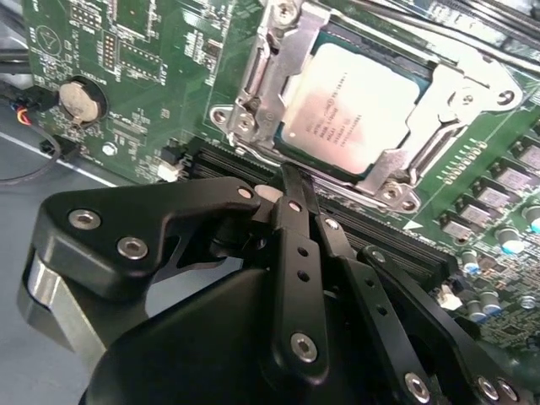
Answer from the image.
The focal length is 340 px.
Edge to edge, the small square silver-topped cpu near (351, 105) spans 4.6 cm.
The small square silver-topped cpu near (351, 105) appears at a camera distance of 12.5 cm.
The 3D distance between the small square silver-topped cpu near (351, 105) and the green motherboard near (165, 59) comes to 8.0 cm.
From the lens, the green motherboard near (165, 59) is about 14.1 cm away.
